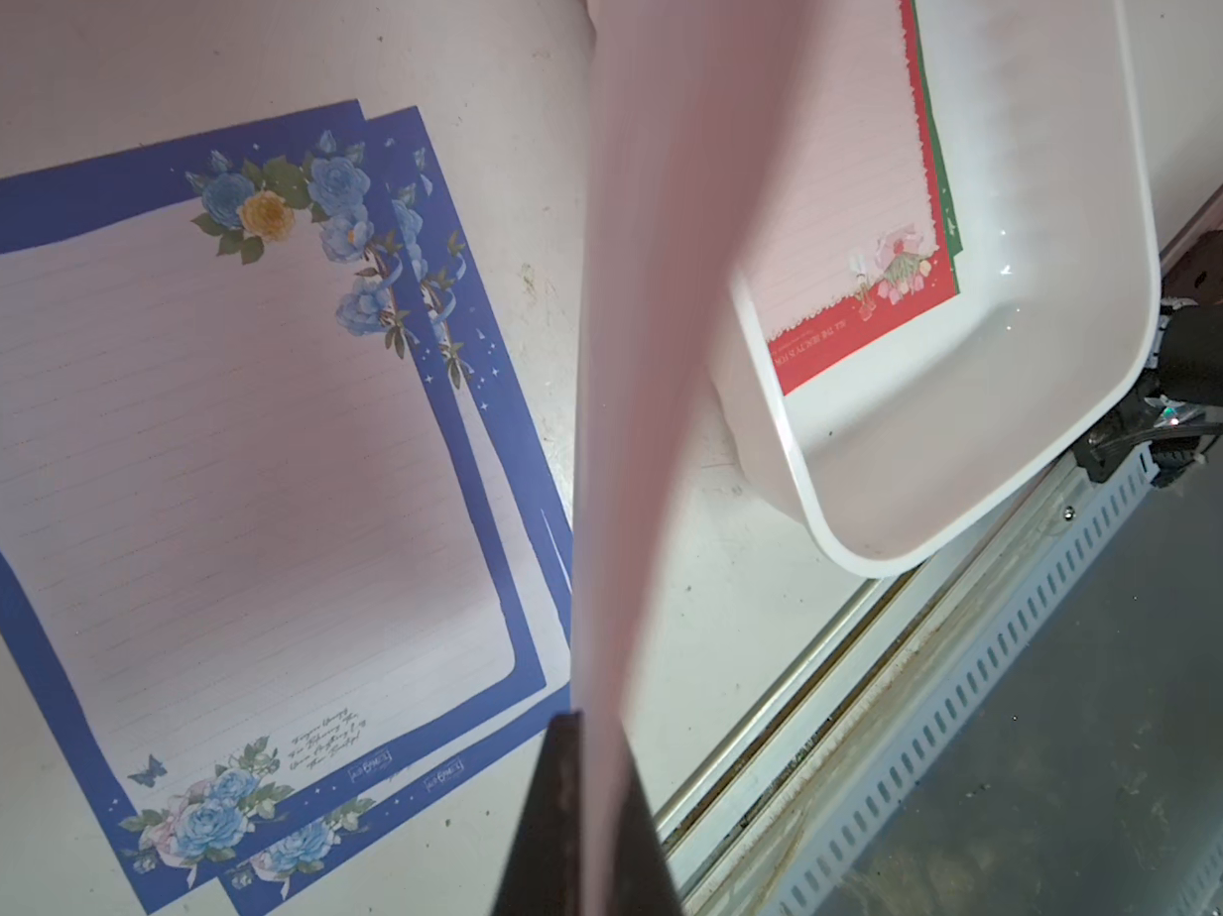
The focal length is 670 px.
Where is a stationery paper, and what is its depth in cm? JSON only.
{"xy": [181, 353], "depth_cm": 23.6}
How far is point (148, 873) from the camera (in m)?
0.25
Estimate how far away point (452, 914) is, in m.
0.30
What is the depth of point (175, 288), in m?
0.23
